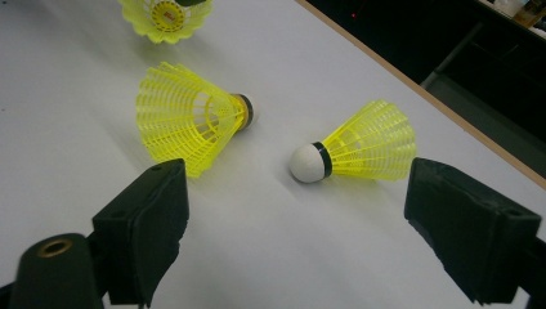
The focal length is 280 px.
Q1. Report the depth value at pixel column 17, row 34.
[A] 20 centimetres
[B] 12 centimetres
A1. [A]

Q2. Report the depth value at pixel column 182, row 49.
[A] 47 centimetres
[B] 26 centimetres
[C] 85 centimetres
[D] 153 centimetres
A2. [B]

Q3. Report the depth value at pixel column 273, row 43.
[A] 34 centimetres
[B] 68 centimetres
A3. [A]

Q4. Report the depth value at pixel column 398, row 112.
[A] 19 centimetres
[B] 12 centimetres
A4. [A]

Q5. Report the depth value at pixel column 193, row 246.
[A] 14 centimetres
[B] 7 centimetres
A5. [A]

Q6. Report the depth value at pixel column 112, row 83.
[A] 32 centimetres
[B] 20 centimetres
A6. [B]

